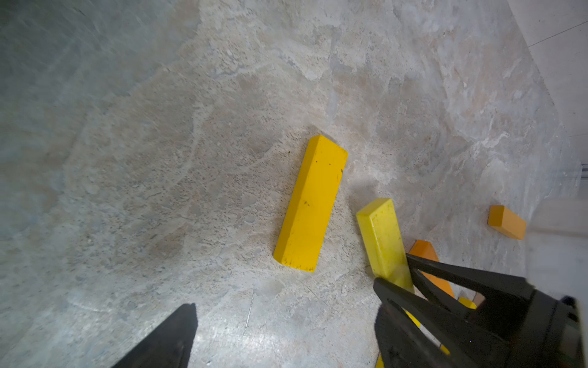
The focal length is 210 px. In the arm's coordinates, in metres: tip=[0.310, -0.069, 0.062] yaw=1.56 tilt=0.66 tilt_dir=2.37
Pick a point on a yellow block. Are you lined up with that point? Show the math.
Yellow block: pixel (301, 238)
Spot straight below the gripper: (251, 272)
Offset right in the image ≈ 0.030 m
Offset up in the image ≈ 0.021 m
Image right, in the arm's axes = (cos(yaw), sin(yaw)) = (cos(1.56), sin(1.56)) = (0.011, 1.000)
Image up, in the arm's axes = (-sin(yaw), cos(yaw)) = (-1.000, 0.011)
Move = offset right · image right + offset up · image up = 0.030 · (0.011, 1.000) + 0.021 · (-1.000, 0.011) = (-0.021, 0.030) m
Goal = tip + move = (0.310, -0.069) + (-0.021, 0.030) = (0.289, -0.039) m
Length of the move = √((-0.021)² + 0.030²) = 0.037 m
Lined up (within 0.02 m)? 0.037 ≥ 0.02, so no
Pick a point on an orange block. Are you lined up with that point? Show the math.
Orange block: pixel (423, 249)
Spot straight below the gripper: (251, 272)
Offset right in the image ≈ 0.175 m
Offset up in the image ≈ -0.004 m
Image right, in the arm's axes = (cos(yaw), sin(yaw)) = (cos(1.56), sin(1.56)) = (0.011, 1.000)
Image up, in the arm's axes = (-sin(yaw), cos(yaw)) = (-1.000, 0.011)
Move = offset right · image right + offset up · image up = 0.175 · (0.011, 1.000) + (-0.004) · (-1.000, 0.011) = (0.006, 0.175) m
Goal = tip + move = (0.310, -0.069) + (0.006, 0.175) = (0.316, 0.106) m
Length of the move = √(0.006² + 0.175²) = 0.175 m
Lined up (within 0.02 m)? 0.175 ≥ 0.02, so no
